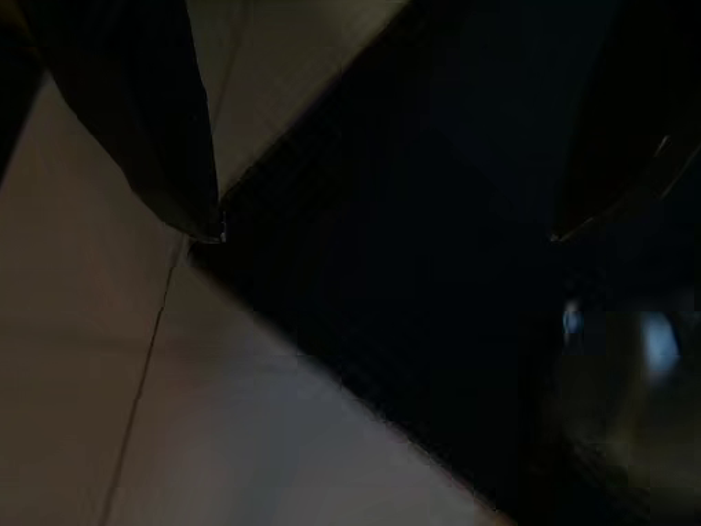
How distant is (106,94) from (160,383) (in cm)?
63.7

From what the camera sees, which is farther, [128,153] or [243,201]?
[243,201]

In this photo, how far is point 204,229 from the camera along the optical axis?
0.347 ft

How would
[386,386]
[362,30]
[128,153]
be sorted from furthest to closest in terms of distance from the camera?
[362,30], [386,386], [128,153]

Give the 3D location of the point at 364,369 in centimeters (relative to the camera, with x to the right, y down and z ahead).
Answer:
(1.5, 11.9, 60.3)

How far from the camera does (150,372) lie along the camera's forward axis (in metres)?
0.66

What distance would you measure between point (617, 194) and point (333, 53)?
2.587ft

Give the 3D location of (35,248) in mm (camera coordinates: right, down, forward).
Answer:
(-466, -21, 798)

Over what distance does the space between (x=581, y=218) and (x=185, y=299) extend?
24.80 inches

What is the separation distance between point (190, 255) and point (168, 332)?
0.10 m

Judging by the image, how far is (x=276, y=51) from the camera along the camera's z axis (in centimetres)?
83.3

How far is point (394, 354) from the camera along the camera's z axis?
0.60m

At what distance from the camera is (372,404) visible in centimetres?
58.9

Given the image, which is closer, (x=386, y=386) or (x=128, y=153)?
(x=128, y=153)

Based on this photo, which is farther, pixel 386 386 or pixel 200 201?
pixel 386 386

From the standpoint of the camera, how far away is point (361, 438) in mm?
585

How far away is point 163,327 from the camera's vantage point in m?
0.68

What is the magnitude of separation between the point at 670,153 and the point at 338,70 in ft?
2.52

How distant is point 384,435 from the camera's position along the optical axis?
581 millimetres

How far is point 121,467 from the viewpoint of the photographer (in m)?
0.62

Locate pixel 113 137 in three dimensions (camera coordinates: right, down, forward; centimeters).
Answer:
(-3.4, -1.8, 8.0)

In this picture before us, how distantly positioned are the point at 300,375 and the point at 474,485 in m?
0.22

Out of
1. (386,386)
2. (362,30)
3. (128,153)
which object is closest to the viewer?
(128,153)
